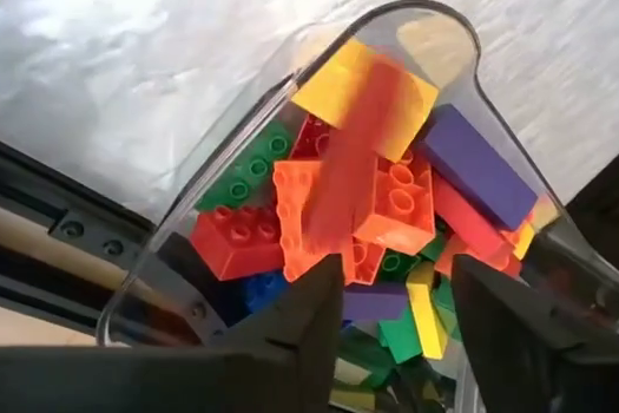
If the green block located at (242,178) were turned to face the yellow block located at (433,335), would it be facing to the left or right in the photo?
Right.

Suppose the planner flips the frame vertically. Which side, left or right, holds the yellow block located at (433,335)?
Right.

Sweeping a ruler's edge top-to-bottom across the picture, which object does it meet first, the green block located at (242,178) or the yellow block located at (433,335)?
The green block.

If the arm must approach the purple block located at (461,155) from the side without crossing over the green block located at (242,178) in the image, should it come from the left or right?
Right.

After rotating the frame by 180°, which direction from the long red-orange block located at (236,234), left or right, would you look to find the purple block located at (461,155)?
Left.

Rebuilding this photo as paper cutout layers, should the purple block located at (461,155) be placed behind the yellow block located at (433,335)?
No.

